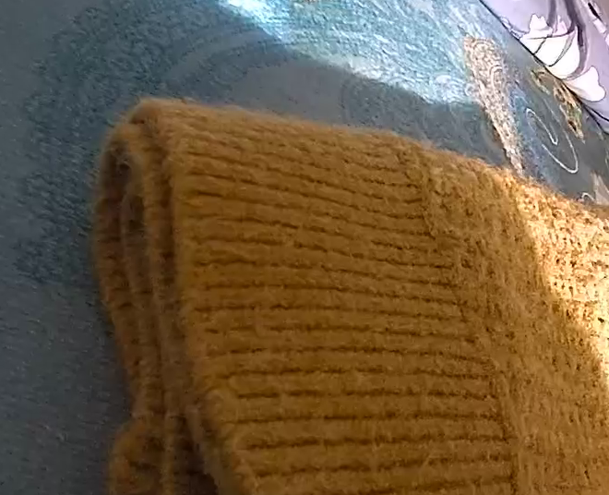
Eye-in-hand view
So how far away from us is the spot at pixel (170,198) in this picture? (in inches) Approximately 4.3 inches
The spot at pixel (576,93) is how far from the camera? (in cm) Approximately 52.0 centimetres
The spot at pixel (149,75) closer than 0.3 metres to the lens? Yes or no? Yes
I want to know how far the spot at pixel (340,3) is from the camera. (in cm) Approximately 27.9 centimetres
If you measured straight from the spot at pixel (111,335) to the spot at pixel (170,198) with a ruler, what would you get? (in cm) Approximately 3.8 centimetres
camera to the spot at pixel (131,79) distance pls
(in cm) Approximately 16.6 centimetres
